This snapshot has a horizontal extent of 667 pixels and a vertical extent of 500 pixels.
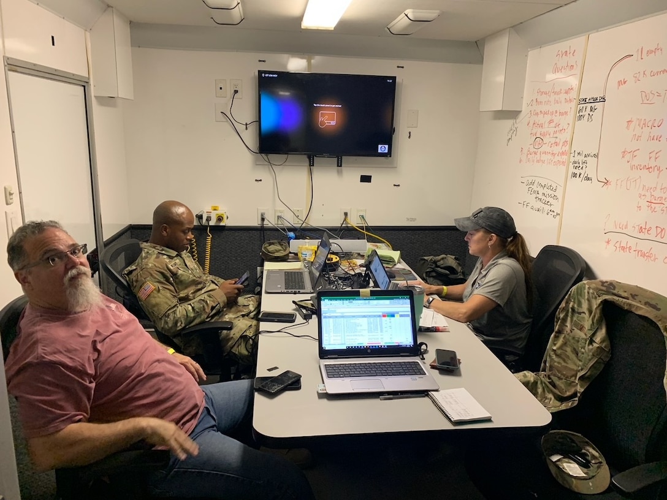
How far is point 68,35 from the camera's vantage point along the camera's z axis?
2.73 m

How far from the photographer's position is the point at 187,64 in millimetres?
3619

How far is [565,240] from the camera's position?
2.91 m

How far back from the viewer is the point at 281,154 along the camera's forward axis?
151 inches

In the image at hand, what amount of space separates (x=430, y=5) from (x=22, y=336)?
8.64 ft

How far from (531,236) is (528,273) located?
945 mm

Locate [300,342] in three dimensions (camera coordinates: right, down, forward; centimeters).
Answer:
(-14, 39, 201)

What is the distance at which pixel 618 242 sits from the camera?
2.47 m

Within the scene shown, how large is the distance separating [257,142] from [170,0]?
122cm

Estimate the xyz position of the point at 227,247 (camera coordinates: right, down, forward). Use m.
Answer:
(-0.88, -0.02, 3.94)

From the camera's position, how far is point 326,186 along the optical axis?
397 cm

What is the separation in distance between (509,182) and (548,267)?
111cm

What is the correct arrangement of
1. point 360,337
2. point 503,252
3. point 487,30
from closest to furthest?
1. point 360,337
2. point 503,252
3. point 487,30

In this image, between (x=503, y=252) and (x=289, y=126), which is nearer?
(x=503, y=252)

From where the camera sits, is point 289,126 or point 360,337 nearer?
point 360,337

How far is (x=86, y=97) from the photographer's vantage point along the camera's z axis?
9.89ft

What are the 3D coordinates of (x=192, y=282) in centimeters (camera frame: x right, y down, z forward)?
(-75, 17, 253)

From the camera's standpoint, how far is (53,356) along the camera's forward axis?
1.35m

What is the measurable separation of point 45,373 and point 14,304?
0.26 m

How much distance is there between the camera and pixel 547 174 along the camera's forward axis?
3.10 metres

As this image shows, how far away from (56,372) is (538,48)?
332 cm

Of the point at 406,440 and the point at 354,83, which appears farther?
the point at 354,83

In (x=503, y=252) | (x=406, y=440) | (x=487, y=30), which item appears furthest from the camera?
(x=487, y=30)
